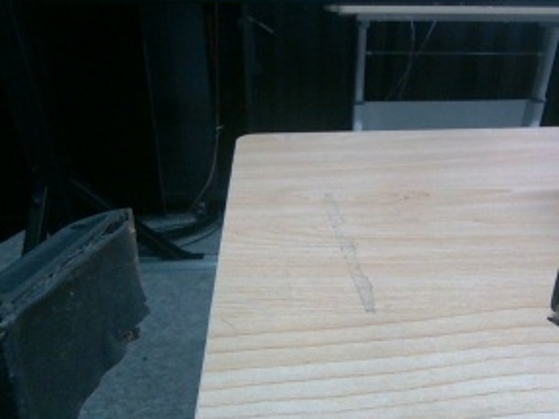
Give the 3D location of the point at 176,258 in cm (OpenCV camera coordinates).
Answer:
(-28.9, 13.8, 121.7)

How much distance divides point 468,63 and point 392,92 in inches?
8.70

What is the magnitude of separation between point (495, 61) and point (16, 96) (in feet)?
3.755

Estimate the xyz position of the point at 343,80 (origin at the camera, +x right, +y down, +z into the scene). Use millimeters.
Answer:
(175, -347, 1136)

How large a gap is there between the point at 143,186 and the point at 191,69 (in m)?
0.375

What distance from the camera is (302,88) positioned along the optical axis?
1150 mm

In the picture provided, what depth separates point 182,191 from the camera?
1.280 metres

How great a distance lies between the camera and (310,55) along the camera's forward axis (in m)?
1.112

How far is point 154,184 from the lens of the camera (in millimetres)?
1268

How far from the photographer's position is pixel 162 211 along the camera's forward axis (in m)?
1.312

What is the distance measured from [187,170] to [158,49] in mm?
334

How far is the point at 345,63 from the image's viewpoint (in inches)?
44.06

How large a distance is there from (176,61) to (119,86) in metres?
0.165

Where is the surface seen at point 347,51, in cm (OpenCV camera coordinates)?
(18.1, -41.6, 110.7)

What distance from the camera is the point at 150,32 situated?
3.536 ft

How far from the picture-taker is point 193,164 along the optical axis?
1242 millimetres

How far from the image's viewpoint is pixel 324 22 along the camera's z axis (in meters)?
1.078
